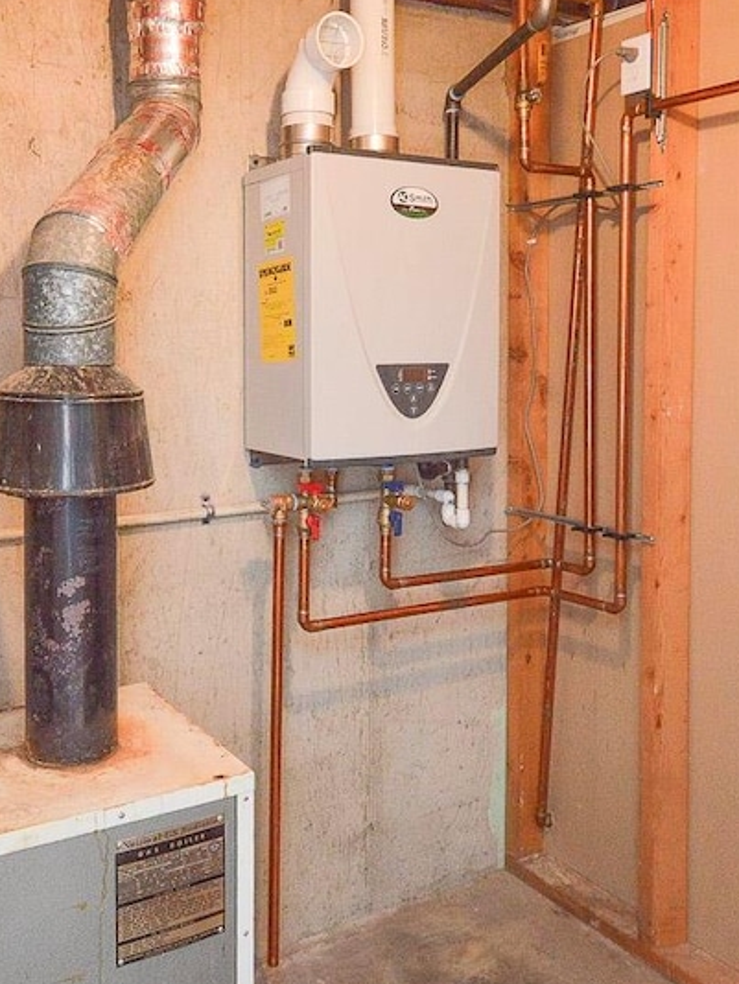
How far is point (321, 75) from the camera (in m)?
2.06
